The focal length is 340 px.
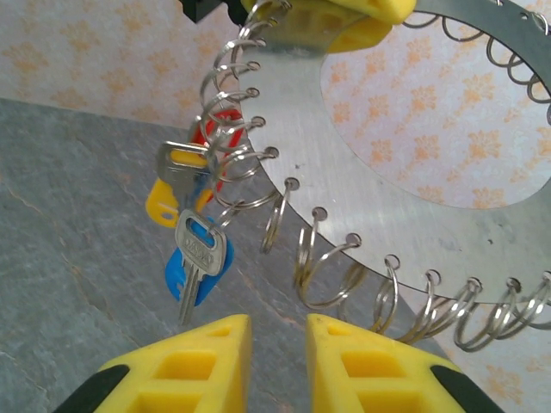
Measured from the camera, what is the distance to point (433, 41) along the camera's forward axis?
0.616 m

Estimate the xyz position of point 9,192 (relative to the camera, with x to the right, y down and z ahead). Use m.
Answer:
(-0.317, -0.013, 0.392)

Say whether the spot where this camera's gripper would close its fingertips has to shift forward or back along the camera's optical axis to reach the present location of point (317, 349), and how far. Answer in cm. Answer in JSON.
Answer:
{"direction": "back", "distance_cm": 2.2}

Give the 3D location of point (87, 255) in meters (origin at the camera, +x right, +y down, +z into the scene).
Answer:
(-0.218, 0.059, 0.381)

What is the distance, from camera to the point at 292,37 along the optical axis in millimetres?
120

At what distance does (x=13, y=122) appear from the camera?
477 mm

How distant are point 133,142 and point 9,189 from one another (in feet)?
0.711

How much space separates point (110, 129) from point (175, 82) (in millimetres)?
191

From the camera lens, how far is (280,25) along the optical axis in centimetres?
12.2

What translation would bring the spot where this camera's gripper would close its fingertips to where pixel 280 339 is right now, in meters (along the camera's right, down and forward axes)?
(0.001, 0.136, 0.330)

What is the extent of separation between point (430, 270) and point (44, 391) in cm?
32.6

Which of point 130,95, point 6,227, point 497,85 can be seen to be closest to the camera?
point 6,227

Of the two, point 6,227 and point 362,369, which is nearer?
point 362,369

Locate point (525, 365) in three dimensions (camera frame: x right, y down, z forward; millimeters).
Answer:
(367, 241, 497)

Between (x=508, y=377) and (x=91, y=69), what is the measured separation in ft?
2.836

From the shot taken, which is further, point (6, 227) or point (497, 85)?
point (497, 85)

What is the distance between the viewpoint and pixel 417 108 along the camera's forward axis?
0.634 meters

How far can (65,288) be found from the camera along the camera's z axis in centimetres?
34.1

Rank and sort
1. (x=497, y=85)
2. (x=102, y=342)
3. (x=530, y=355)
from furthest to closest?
(x=497, y=85)
(x=530, y=355)
(x=102, y=342)

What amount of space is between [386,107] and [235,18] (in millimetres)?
599

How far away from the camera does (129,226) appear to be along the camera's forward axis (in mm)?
440

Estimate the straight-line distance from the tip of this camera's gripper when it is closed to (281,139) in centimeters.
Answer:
5.5

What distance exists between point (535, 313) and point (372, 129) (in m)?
0.656

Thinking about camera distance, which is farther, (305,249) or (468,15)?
(468,15)

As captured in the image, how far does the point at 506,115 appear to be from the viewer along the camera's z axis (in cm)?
52.6

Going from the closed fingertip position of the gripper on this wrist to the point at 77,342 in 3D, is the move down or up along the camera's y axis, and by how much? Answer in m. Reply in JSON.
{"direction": "down", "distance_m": 0.095}

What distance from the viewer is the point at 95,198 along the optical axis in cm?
44.7
